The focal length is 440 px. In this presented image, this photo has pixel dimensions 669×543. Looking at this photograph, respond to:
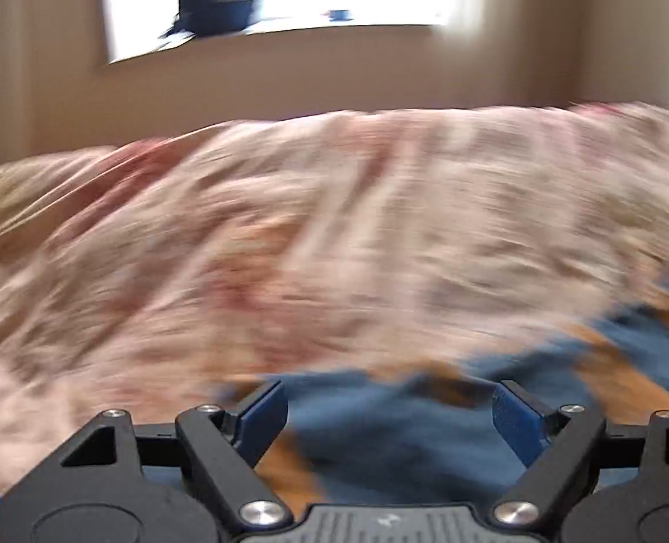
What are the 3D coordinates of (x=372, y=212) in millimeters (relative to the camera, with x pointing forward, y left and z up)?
(337, -30, 46)

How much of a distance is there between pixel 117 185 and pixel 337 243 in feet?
0.725

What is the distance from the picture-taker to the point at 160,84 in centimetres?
138.6

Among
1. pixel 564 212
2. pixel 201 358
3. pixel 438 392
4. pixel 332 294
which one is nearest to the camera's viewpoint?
pixel 438 392

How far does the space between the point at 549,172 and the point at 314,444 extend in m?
0.348

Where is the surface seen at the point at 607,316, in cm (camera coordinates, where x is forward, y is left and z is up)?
(24.6, -18.0, -2.9)

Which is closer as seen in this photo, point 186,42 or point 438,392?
point 438,392

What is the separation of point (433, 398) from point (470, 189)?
217 mm

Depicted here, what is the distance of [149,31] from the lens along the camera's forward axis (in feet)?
5.009

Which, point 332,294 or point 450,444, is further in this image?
point 332,294

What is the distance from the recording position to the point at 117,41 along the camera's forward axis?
128.4 centimetres

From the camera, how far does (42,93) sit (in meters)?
1.261

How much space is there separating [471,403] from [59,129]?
173.7cm

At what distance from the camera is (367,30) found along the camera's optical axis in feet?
4.542

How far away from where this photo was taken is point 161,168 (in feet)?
1.281

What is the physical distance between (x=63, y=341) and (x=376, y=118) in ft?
1.237

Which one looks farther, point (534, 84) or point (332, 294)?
point (534, 84)

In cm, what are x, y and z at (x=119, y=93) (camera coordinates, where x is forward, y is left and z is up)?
(136.3, 81.0, 64.9)

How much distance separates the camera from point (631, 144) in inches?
16.78

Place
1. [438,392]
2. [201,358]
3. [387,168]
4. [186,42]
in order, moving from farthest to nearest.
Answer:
[186,42]
[387,168]
[201,358]
[438,392]

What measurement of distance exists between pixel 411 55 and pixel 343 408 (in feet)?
5.078

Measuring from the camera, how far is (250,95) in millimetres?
1479

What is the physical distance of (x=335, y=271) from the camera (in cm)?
28.8
